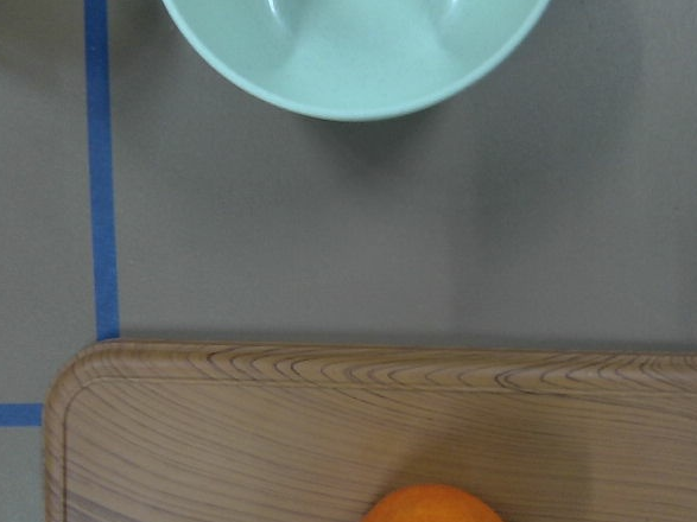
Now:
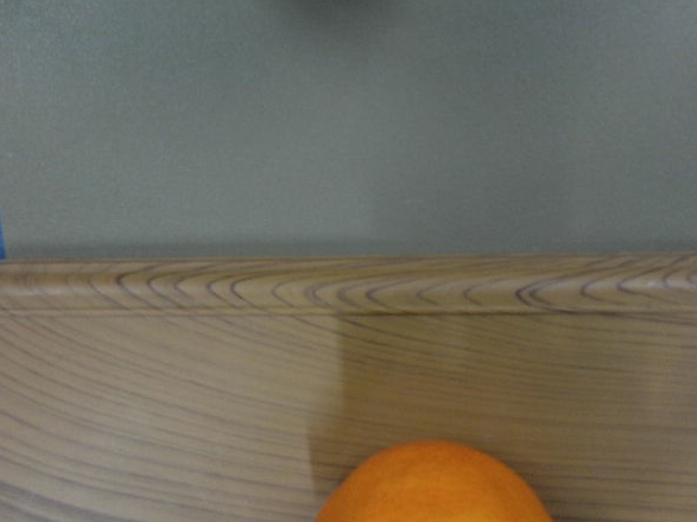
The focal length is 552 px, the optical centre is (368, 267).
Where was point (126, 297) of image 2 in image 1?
[214, 370]
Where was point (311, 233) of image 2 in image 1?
[348, 326]
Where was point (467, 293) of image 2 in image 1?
[460, 377]
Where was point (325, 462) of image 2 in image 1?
[353, 498]
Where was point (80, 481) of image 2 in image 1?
[167, 508]
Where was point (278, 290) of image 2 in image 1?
[325, 369]
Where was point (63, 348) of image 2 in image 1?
[164, 406]
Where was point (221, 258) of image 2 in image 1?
[281, 342]
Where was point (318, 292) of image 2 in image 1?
[354, 372]
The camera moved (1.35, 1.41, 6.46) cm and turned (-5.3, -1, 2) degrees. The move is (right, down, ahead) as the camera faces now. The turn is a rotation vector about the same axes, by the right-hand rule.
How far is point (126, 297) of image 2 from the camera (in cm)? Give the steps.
In image 1: (214, 370)
Lens distortion: small
Without the rotation = (214, 370) rotated by (5.3, 1, -2) degrees = (229, 323)
Disparity in x = 229 - 126 = 103 px
Pixels from centre = 229 - 368 = -139 px
Depth = (focal length * move right - pixels from centre * move ahead) / disparity = (552 * 1.35 - (-139) * 6.46) / 103 = (745.2 - (-897.94)) / 103 = 1643.14 / 103 = 16.0 cm
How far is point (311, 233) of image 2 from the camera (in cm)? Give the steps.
In image 1: (348, 326)
Lens distortion: small
Without the rotation = (348, 326) rotated by (5.3, 1, -2) degrees = (359, 275)
Disparity in x = 359 - 311 = 48 px
Pixels from centre = 359 - 368 = -9 px
Depth = (focal length * move right - pixels from centre * move ahead) / disparity = (552 * 1.35 - (-9) * 6.46) / 48 = (745.2 - (-58.14)) / 48 = 803.34 / 48 = 16.7 cm
